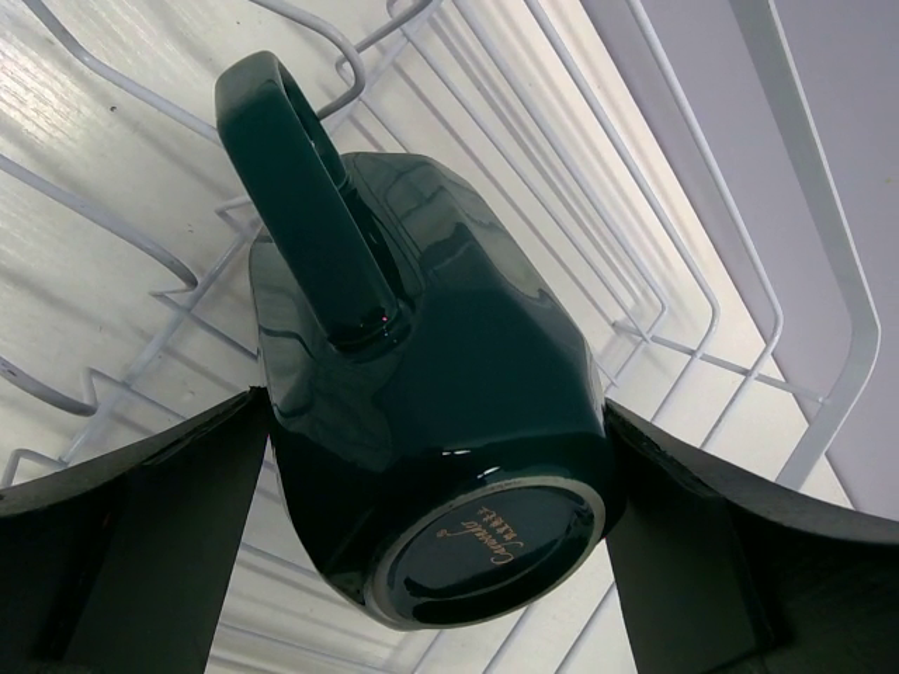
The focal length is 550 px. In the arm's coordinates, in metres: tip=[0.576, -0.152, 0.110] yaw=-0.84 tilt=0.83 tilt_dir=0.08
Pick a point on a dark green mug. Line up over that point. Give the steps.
Dark green mug: pixel (451, 483)
Spot straight below the gripper: (425, 405)
Gap right in the picture ≈ -0.027 m (as if seen from straight overhead; perspective puts the point's pixel right of the landing spot)
Gap up in the picture ≈ 0.011 m (as if seen from straight overhead; perspective puts the point's pixel below the landing spot)
Picture right, in the arm's axes = (cos(yaw), sin(yaw)) = (cos(-0.84), sin(-0.84)) = (0.667, -0.745)
Picture up, in the arm's axes = (-sin(yaw), cos(yaw)) = (0.745, 0.667)
Move = gap right × picture right + gap up × picture up = -0.027 × (0.667, -0.745) + 0.011 × (0.745, 0.667) = (-0.010, 0.027) m
Target = tip + move = (0.576, -0.152) + (-0.010, 0.027) = (0.566, -0.125) m
Distance to move = √((-0.010)² + 0.027²) = 0.029 m
Lined up before the move (within 0.02 m)? 0.029 ≥ 0.02, so no
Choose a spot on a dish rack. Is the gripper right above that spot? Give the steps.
Dish rack: pixel (503, 90)
Spot straight below the gripper: (425, 405)
Gap right in the picture ≈ 0.087 m
Gap up in the picture ≈ 0.100 m
Picture right, in the arm's axes = (cos(yaw), sin(yaw)) = (cos(-0.84), sin(-0.84)) = (0.667, -0.745)
Picture up, in the arm's axes = (-sin(yaw), cos(yaw)) = (0.745, 0.667)
Move = gap right × picture right + gap up × picture up = 0.087 × (0.667, -0.745) + 0.100 × (0.745, 0.667) = (0.133, 0.002) m
Target = tip + move = (0.576, -0.152) + (0.133, 0.002) = (0.709, -0.150) m
Distance to move = √(0.133² + 0.002²) = 0.133 m
Lined up (within 0.02 m)? 0.133 ≥ 0.02, so no
